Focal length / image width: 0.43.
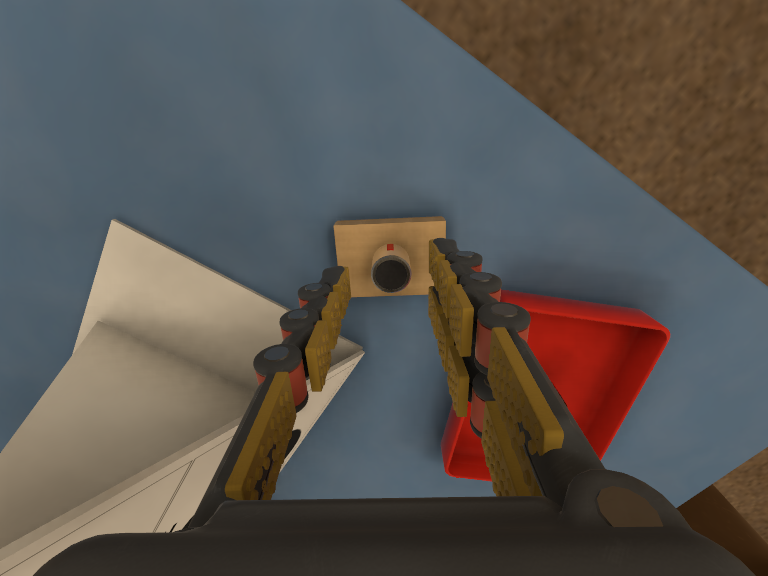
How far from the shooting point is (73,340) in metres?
0.271

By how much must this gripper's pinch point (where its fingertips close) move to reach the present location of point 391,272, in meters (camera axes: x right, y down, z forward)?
(0.002, -0.013, 0.034)

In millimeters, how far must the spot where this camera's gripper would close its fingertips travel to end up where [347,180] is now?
91

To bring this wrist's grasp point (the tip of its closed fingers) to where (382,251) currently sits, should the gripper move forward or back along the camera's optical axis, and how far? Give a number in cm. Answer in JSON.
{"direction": "forward", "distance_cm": 4.1}

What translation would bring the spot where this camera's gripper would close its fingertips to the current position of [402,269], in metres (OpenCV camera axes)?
(0.008, -0.015, 0.033)

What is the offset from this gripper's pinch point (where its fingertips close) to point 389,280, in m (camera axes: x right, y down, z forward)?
(0.001, -0.009, 0.036)

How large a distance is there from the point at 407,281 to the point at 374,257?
0.026 metres

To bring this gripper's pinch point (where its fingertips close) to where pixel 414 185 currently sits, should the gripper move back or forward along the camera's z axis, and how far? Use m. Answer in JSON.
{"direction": "forward", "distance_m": 0.051}

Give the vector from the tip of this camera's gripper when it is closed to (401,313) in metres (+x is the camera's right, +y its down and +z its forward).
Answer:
(0.010, 0.015, 0.088)

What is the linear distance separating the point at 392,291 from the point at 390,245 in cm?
2.9

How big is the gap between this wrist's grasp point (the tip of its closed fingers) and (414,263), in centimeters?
6.3

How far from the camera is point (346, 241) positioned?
22.1 cm

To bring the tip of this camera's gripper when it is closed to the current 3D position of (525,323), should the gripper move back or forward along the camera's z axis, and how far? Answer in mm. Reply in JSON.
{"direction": "back", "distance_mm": 71}

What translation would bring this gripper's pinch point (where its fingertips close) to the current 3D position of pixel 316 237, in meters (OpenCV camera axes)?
(-0.048, -0.038, 0.066)

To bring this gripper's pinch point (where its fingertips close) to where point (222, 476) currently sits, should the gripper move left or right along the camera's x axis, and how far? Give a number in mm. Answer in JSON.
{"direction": "left", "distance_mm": 36}

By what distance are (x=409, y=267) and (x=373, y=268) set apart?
2.1 centimetres

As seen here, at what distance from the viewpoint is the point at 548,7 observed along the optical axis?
824mm

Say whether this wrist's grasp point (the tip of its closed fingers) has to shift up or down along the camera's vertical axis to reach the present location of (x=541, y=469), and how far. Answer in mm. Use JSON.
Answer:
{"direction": "down", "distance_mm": 29}

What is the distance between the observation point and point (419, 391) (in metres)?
0.287

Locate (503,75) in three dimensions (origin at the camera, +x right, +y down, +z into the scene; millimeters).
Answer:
(302, -538, 881)
